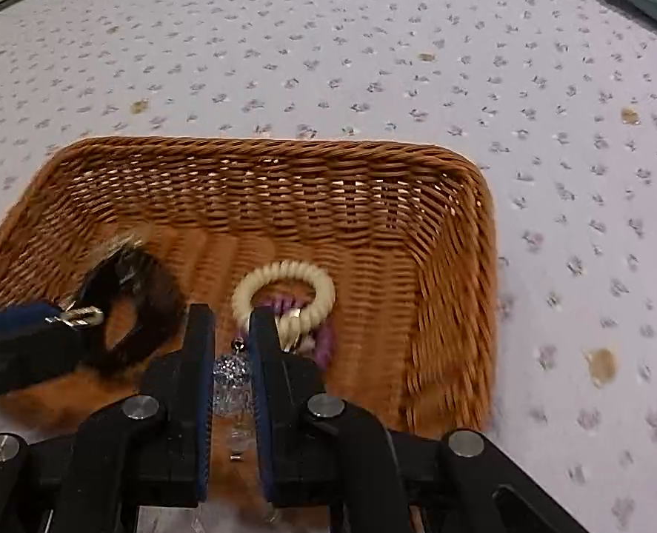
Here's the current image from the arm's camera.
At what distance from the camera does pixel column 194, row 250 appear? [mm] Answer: 288 millimeters
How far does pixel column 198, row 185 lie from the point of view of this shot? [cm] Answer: 28.3 centimeters
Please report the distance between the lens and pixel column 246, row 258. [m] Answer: 0.281 meters
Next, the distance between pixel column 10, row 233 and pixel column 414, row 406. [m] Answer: 0.262 meters
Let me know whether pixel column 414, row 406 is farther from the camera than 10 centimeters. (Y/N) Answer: Y
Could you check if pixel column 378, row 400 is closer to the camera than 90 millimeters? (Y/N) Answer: N
